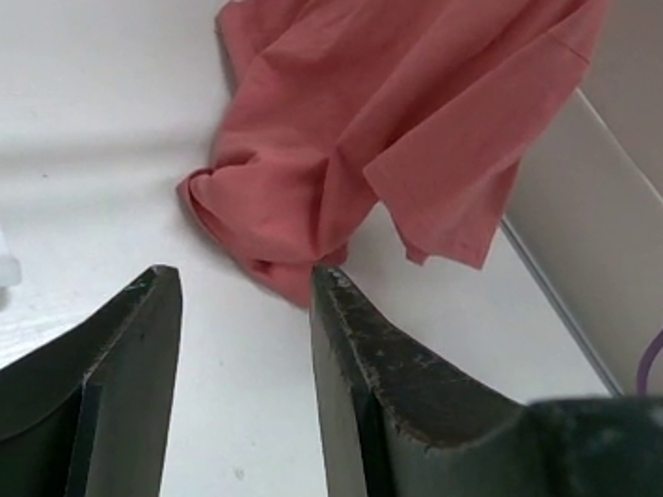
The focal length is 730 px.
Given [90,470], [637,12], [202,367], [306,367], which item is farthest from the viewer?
[637,12]

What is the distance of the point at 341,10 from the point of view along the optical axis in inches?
26.93

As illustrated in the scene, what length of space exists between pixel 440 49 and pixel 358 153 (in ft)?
0.351

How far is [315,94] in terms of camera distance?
0.683 metres

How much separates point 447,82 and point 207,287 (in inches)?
9.84

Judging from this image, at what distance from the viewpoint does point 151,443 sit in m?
0.118

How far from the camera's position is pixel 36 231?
20.32 inches

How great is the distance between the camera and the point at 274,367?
1.907 ft

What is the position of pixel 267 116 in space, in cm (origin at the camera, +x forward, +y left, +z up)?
(68.1, 6.1, 12.5)

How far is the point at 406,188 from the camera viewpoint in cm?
57.3

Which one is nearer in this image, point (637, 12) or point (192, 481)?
point (192, 481)

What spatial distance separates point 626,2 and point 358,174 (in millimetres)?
406

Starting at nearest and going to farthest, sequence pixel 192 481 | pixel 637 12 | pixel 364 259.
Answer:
1. pixel 192 481
2. pixel 364 259
3. pixel 637 12

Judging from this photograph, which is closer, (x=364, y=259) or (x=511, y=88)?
(x=511, y=88)

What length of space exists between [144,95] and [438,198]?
11.29 inches

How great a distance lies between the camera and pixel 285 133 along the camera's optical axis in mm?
663

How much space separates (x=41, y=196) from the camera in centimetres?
53.3

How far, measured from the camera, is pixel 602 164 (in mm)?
855

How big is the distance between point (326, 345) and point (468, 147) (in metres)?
0.445

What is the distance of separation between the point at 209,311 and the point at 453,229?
20.0 cm

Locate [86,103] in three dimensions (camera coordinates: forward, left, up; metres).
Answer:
(0.605, 0.211, 0.125)

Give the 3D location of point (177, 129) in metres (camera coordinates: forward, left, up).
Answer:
(0.653, 0.141, 0.109)

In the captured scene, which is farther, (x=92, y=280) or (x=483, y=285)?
(x=483, y=285)
